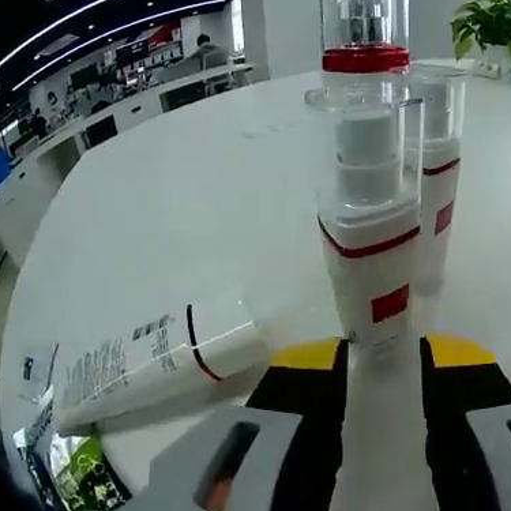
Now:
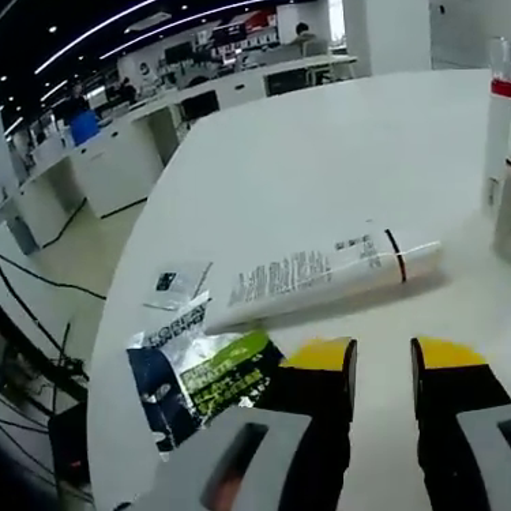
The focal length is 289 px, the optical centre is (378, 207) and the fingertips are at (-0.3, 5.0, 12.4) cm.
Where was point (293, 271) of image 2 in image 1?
[99, 371]
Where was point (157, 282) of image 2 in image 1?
[23, 369]
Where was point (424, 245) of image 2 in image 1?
[231, 331]
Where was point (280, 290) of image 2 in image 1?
[89, 396]
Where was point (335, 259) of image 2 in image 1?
[132, 355]
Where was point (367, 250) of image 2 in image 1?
[160, 342]
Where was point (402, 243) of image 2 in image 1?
[202, 329]
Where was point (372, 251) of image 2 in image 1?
[164, 345]
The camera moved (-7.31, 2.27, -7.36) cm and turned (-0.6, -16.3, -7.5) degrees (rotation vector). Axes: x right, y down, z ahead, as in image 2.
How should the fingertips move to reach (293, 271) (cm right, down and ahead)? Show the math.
Same point in image 1: (99, 371)
Lens distortion: too large to triangulate
Estimated depth ≈ 19.3 cm
Right of the camera ≈ -5.9 cm
Down from the camera ≈ 4.5 cm
From the fingertips = (right, down, depth) - fingertips = (-5.9, 4.5, 19.3) - (-0.3, 5.0, 12.4) = (-5.6, -0.5, 6.9) cm
If I closed now, would that point be between the fingertips? no
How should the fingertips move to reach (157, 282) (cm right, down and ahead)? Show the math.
Same point in image 1: (23, 369)
Lens distortion: too large to triangulate
Estimated depth ≈ 21.3 cm
Right of the camera ≈ -21.6 cm
Down from the camera ≈ 7.4 cm
From the fingertips = (right, down, depth) - fingertips = (-21.6, 7.4, 21.3) - (-0.3, 5.0, 12.4) = (-21.3, 2.4, 8.9) cm
If I closed now, would that point be between the fingertips? no
